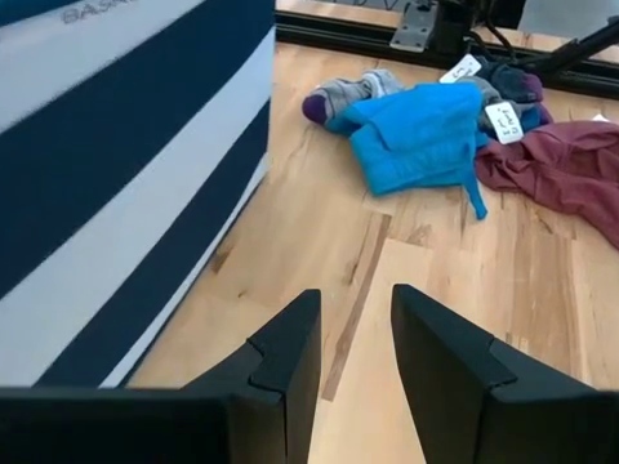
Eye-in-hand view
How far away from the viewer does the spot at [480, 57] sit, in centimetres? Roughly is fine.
The spot at [480, 57] sits about 56 centimetres away.

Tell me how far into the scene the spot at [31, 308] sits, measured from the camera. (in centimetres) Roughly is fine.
Approximately 17 centimetres.

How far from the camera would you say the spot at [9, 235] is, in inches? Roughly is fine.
About 6 inches from the camera.

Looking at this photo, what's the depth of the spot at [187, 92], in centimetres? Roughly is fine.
Somewhere near 23 centimetres.

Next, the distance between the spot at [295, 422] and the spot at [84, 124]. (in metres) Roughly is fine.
Best guess: 0.15 metres.

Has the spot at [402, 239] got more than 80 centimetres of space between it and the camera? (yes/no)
No

